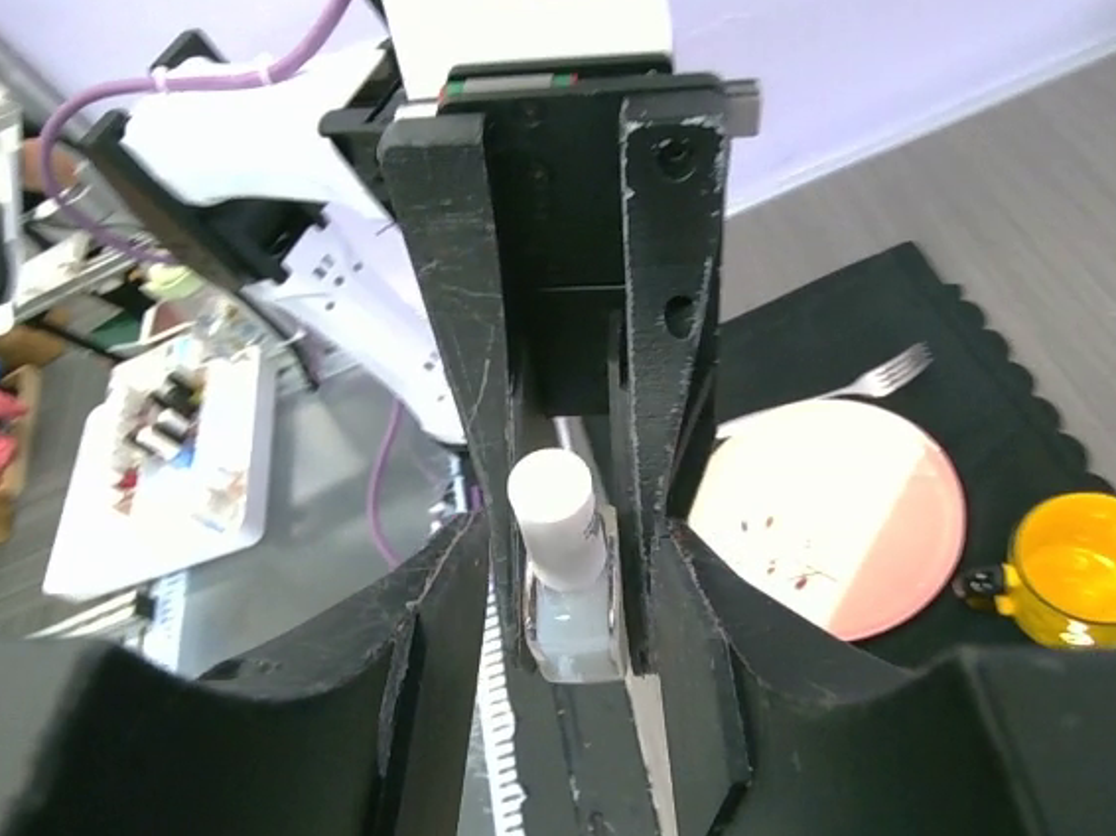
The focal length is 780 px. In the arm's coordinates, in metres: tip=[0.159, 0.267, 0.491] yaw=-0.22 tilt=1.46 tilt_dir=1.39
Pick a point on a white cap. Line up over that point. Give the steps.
White cap: pixel (549, 484)
Going straight down, the gripper lands at: (566, 527)
Error right in the image ≈ 0.000 m
Error up in the image ≈ 0.003 m
Image right, in the arm's axes = (cos(yaw), sin(yaw)) = (cos(-0.22), sin(-0.22)) = (0.976, -0.218)
Image up, in the arm's axes = (-sin(yaw), cos(yaw)) = (0.218, 0.976)
Move = error right × image right + error up × image up = 0.000 × (0.976, -0.218) + 0.003 × (0.218, 0.976) = (0.001, 0.003) m
Target = tip + move = (0.159, 0.267) + (0.001, 0.003) = (0.160, 0.270) m
Distance to move = √(0.001² + 0.003²) = 0.003 m
Lined up to begin with (within 0.02 m)? 0.003 < 0.02, so yes
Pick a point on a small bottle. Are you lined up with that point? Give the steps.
Small bottle: pixel (574, 604)
Going straight down, the gripper lands at: (566, 527)
Error right in the image ≈ -0.005 m
Error up in the image ≈ -0.008 m
Image right, in the arm's axes = (cos(yaw), sin(yaw)) = (cos(-0.22), sin(-0.22)) = (0.976, -0.218)
Image up, in the arm's axes = (-sin(yaw), cos(yaw)) = (0.218, 0.976)
Move = error right × image right + error up × image up = -0.005 × (0.976, -0.218) + (-0.008) × (0.218, 0.976) = (-0.007, -0.007) m
Target = tip + move = (0.159, 0.267) + (-0.007, -0.007) = (0.152, 0.260) m
Distance to move = √((-0.007)² + (-0.007)²) = 0.010 m
Lined up (within 0.02 m)? 0.010 < 0.02, so yes
